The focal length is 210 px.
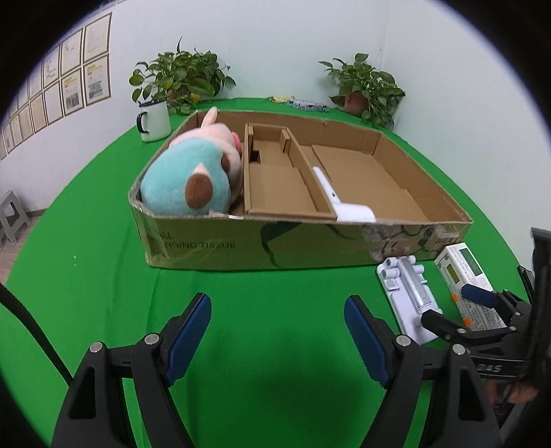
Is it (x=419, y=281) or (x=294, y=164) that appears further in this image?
(x=294, y=164)

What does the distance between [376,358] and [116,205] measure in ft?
1.226

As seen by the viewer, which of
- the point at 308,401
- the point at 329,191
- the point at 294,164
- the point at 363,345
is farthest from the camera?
the point at 294,164

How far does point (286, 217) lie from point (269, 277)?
0.074m

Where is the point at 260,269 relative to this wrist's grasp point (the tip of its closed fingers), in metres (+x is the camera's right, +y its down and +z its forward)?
(-0.017, -0.002, 0.087)

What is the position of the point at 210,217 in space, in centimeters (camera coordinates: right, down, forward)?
(-5.2, -1.5, 15.6)

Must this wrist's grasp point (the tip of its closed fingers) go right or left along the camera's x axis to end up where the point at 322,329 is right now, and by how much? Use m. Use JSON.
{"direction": "right", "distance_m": 0.042}

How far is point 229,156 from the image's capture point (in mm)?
213

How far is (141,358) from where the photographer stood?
57 millimetres

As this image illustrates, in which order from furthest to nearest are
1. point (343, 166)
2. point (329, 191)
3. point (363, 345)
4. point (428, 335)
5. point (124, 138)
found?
point (124, 138)
point (343, 166)
point (329, 191)
point (428, 335)
point (363, 345)

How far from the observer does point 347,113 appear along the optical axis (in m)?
1.024

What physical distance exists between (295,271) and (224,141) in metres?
0.165

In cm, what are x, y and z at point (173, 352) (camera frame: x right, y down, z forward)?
(-4.0, 4.4, 6.5)

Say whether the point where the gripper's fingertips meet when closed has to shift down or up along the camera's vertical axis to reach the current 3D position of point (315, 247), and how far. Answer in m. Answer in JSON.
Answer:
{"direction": "up", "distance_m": 0.025}

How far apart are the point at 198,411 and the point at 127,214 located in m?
0.273

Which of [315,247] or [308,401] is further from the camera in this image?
[315,247]

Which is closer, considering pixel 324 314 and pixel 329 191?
pixel 324 314

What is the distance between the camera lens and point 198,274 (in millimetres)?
205

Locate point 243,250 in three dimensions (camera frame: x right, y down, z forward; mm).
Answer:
(-31, 12, 190)

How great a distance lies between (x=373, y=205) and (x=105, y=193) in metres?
0.478

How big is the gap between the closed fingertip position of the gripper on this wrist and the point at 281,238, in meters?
0.064

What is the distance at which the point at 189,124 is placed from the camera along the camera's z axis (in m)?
0.341

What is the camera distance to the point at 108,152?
0.425m

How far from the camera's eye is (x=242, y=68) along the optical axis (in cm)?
90.1

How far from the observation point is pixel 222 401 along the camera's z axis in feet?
0.411

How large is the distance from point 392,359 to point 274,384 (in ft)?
0.382

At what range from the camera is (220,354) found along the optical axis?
15.4cm
